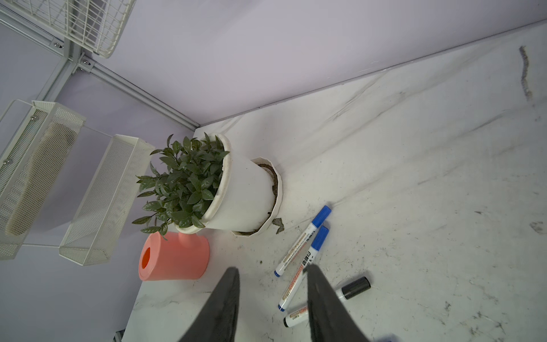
Q1. If the gripper were lined up over the potted plant but meant to reach the blue cap seen at column 322, row 216, which way should it shift in the image, left or right?
A1. Right

Q2. Which side of the black cap seen at column 357, row 286, right or left as the camera sees it, would you poke so that it slides closer to the potted plant?
A2. Right

Q3. After the wrist spins the camera 180 degrees about its viewing axis, where does the black cap seen at column 357, row 286 appear, left or right?
A3. Left

